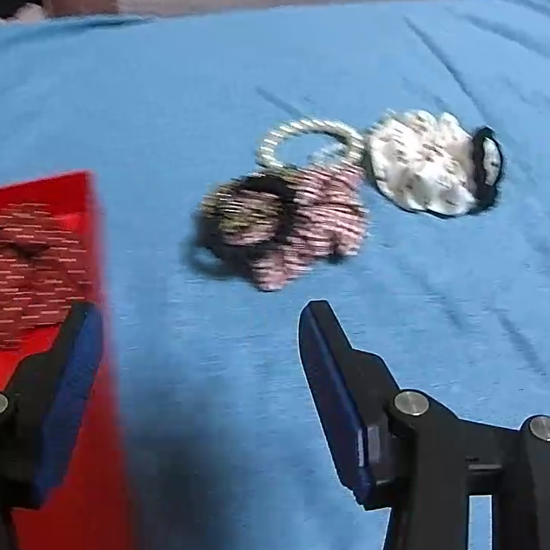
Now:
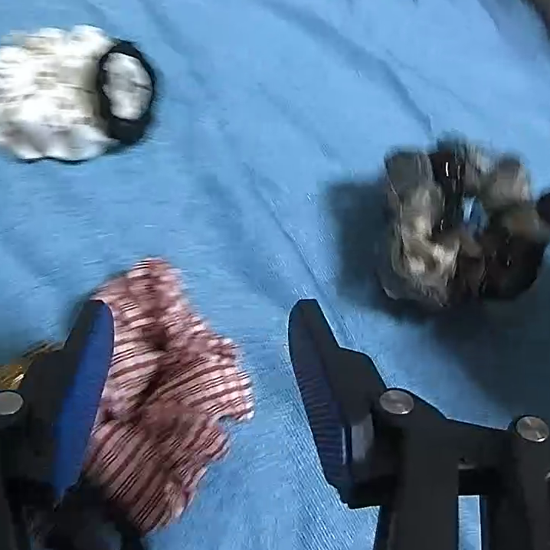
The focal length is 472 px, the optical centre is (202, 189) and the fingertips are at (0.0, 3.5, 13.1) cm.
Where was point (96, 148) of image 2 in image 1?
[465, 207]
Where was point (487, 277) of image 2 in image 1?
out of view
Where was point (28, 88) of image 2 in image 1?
[417, 154]
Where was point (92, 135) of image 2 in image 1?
[467, 196]
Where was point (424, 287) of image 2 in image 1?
out of view
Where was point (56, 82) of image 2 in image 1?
[439, 153]
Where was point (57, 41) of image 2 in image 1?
[430, 122]
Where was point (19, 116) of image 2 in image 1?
[420, 173]
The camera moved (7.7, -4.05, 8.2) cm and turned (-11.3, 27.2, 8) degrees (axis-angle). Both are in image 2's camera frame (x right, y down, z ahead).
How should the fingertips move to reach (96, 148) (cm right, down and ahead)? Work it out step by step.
Match in image 1: (465, 207)
Lens distortion: too large to triangulate
Depth ≈ 22.8 cm
Right of the camera ≈ -5.3 cm
Down from the camera ≈ -2.0 cm
Offset = (right, down, depth) - fingertips = (-5.3, -2.0, 22.8) - (0.0, 3.5, 13.1) = (-5.3, -5.5, 9.7) cm
Would the fingertips close on that exact spot? no
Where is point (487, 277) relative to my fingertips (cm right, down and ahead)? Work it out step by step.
Match in image 1: out of view, so can't triangulate
Depth ≈ 19.3 cm
Right of the camera ≈ 13.6 cm
Down from the camera ≈ 4.2 cm
Offset = (right, down, depth) - fingertips = (13.6, 4.2, 19.3) - (0.0, 3.5, 13.1) = (13.6, 0.7, 6.2) cm
Would the fingertips close on that exact spot? no
